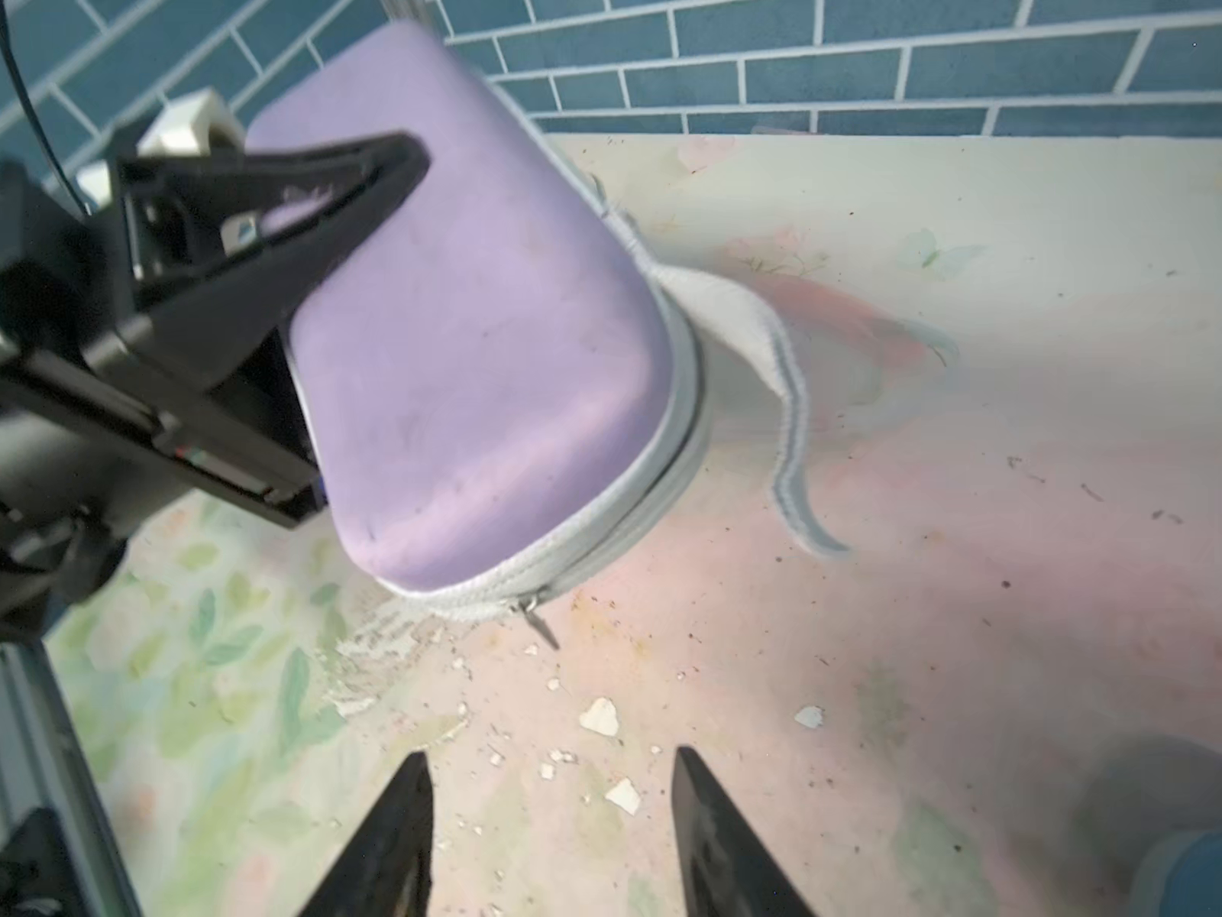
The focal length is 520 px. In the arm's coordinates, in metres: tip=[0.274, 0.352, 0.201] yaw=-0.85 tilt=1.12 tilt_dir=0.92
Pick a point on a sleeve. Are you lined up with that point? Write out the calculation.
Sleeve: pixel (480, 359)
Going straight down, the gripper lands at: (691, 829)
Offset right in the image ≈ 0.001 m
Offset up in the image ≈ 0.066 m
Image right, in the arm's axes = (cos(yaw), sin(yaw)) = (cos(-0.85), sin(-0.85)) = (0.660, -0.751)
Image up, in the arm's axes = (-sin(yaw), cos(yaw)) = (0.751, 0.660)
Move = offset right × image right + offset up × image up = 0.001 × (0.660, -0.751) + 0.066 × (0.751, 0.660) = (0.050, 0.043) m
Goal = tip + move = (0.274, 0.352) + (0.050, 0.043) = (0.324, 0.395) m
Length of the move = √(0.050² + 0.043²) = 0.066 m
Lined up (within 0.02 m)? 0.066 ≥ 0.02, so no
